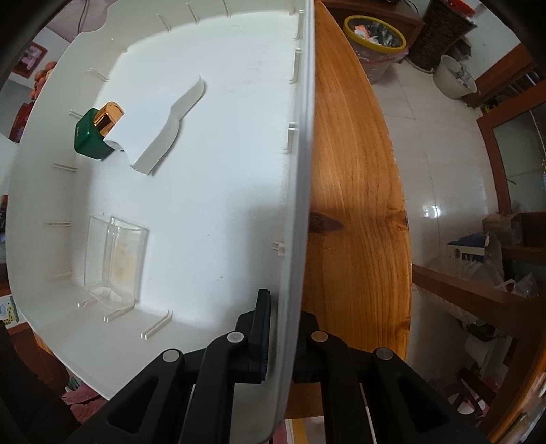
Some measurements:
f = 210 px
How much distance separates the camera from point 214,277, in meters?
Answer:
The depth is 0.131 m.
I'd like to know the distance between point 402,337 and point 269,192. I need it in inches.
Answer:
I'd say 5.8 in.
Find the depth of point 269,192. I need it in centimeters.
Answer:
12.6 cm.
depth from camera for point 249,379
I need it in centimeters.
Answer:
Looks like 6.6 cm.
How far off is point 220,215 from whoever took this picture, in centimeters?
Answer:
The depth is 12.9 cm.
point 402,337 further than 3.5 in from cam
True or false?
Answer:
True.
